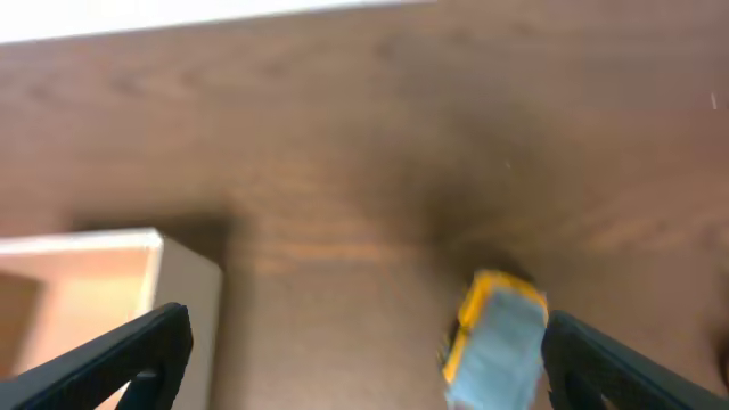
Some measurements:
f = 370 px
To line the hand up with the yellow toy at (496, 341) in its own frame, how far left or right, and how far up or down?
right: 3.4 inches, down: 4.3 inches
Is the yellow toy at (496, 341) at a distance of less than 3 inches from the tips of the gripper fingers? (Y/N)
N
